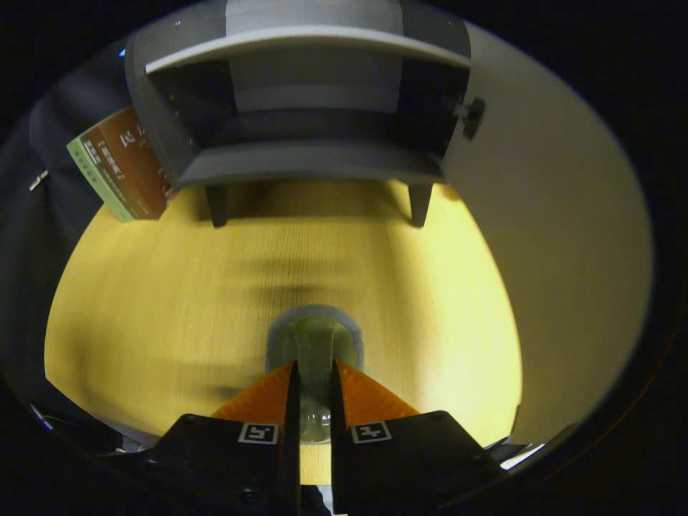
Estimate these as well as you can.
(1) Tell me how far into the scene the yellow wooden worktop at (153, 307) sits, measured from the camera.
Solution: 23.1 centimeters.
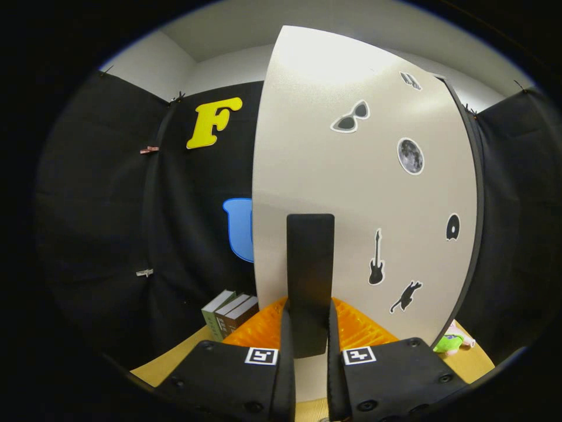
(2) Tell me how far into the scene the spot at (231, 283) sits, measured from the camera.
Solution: 72.9 centimeters.
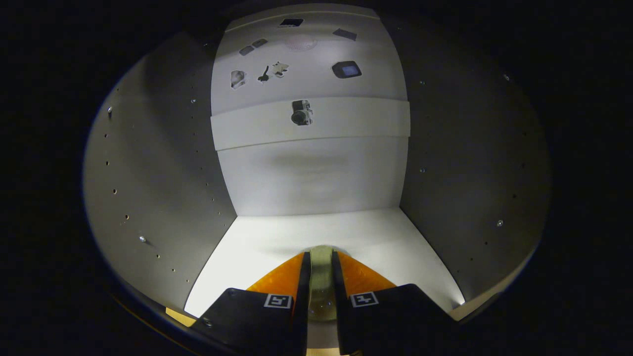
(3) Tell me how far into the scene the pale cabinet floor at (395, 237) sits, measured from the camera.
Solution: 21.3 centimeters.
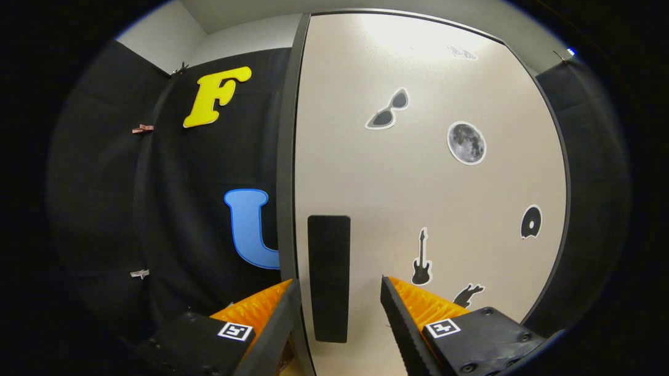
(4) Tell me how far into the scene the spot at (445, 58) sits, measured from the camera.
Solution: 15.8 centimeters.
